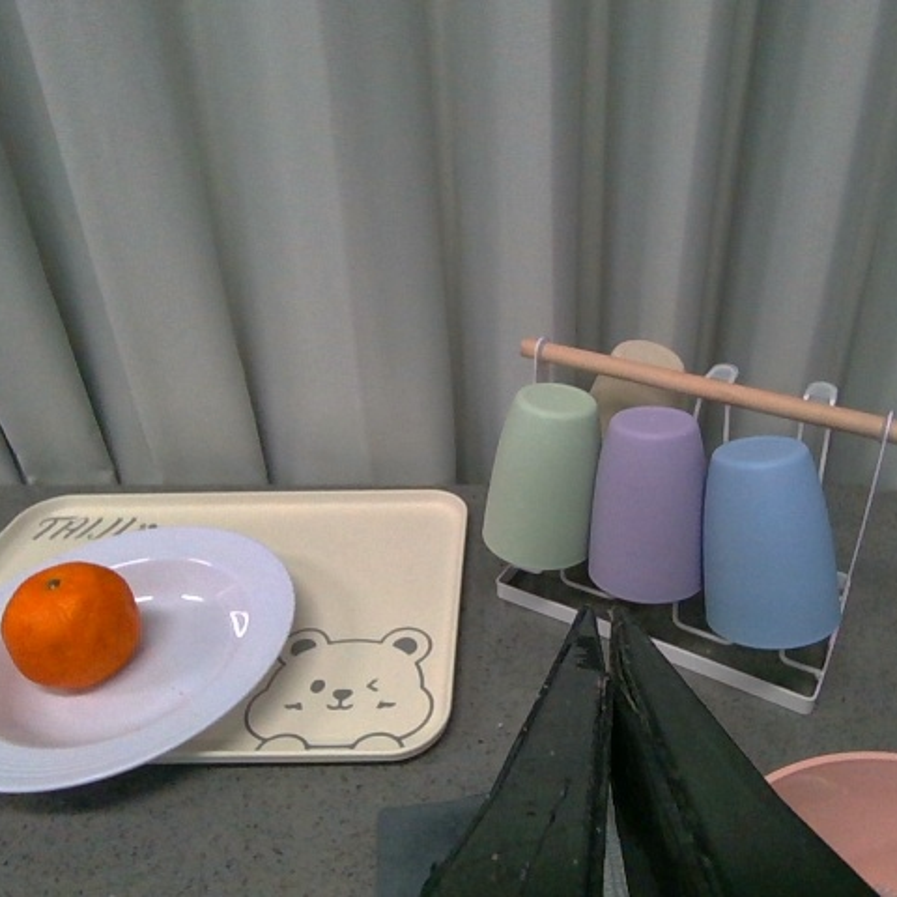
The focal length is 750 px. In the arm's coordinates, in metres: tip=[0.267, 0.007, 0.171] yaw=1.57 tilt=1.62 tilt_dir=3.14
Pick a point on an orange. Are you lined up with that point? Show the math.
Orange: at (70, 621)
Going straight down, the gripper lands: below the image
Gap right in the image ≈ -0.283 m
Gap up in the image ≈ 0.262 m
Image right, in the arm's axes = (cos(yaw), sin(yaw)) = (cos(1.57), sin(1.57)) = (0.001, 1.000)
Image up, in the arm's axes = (-sin(yaw), cos(yaw)) = (-1.000, 0.001)
Move = gap right × image right + gap up × image up = -0.283 × (0.001, 1.000) + 0.262 × (-1.000, 0.001) = (-0.262, -0.283) m
Goal = tip + move = (0.267, 0.007) + (-0.262, -0.283) = (0.005, -0.276) m
Distance to move = √((-0.262)² + (-0.283)²) = 0.386 m
Lined up (within 0.02 m)? 0.386 ≥ 0.02, so no
